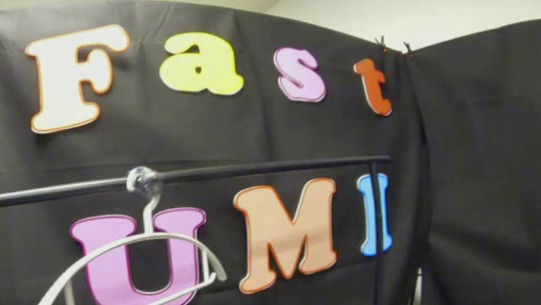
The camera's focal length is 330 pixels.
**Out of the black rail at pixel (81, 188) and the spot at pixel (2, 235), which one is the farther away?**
Farther: the spot at pixel (2, 235)

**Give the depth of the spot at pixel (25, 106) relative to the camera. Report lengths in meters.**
0.603 meters, roughly.

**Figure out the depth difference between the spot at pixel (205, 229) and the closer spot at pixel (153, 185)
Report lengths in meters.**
Around 0.362 meters deeper.

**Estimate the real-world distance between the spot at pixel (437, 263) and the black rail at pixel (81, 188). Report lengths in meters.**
0.985 meters

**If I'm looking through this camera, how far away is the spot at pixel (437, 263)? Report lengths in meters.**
Around 0.868 meters.

